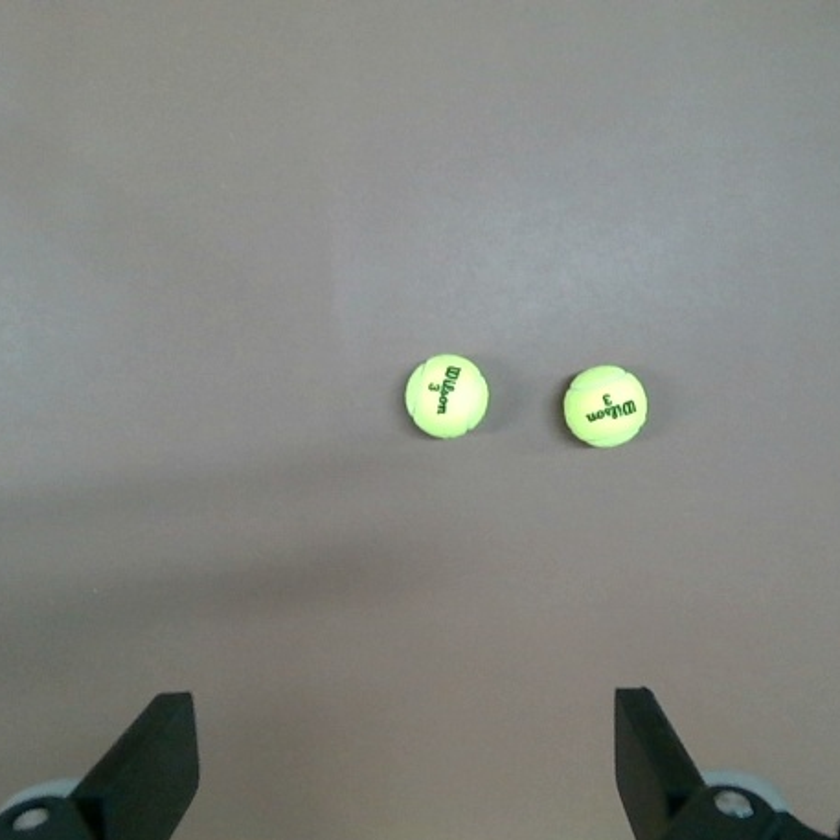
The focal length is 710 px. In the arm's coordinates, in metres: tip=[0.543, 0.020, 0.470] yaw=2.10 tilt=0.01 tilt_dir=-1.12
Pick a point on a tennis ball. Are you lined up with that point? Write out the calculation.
Tennis ball: at (445, 396)
Going straight down, the gripper lands at: (439, 449)
Offset right in the image ≈ 0.006 m
Offset up in the image ≈ 0.051 m
Image right, in the arm's axes = (cos(yaw), sin(yaw)) = (cos(2.10), sin(2.10)) = (-0.505, 0.863)
Image up, in the arm's axes = (-sin(yaw), cos(yaw)) = (-0.863, -0.505)
Move = offset right × image right + offset up × image up = 0.006 × (-0.505, 0.863) + 0.051 × (-0.863, -0.505) = (-0.047, -0.021) m
New position = tip + move = (0.543, 0.020) + (-0.047, -0.021) = (0.496, -0.001) m
Length of the move = √((-0.047)² + (-0.021)²) = 0.051 m
Lined up (within 0.02 m)? 0.051 ≥ 0.02, so no
